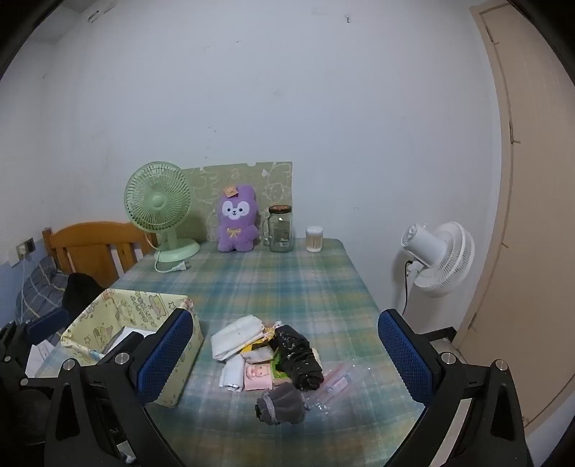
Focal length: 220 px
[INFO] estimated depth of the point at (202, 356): 32cm.
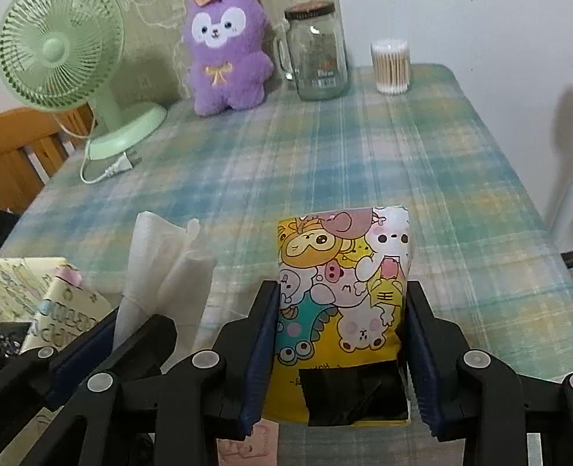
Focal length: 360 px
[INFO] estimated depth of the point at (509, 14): 44cm.
